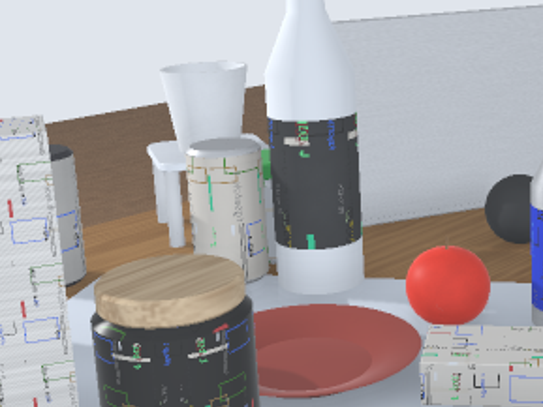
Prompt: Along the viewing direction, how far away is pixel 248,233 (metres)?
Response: roughly 0.897 m

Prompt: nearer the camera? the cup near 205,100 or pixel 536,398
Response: pixel 536,398

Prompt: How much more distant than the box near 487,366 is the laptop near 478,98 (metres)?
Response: roughly 0.381 m

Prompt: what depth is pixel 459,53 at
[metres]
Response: roughly 0.988 m

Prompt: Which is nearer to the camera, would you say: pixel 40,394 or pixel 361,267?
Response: pixel 40,394

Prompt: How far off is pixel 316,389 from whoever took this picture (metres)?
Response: roughly 0.685 m

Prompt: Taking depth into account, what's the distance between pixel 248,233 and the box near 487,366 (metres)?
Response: roughly 0.309 m

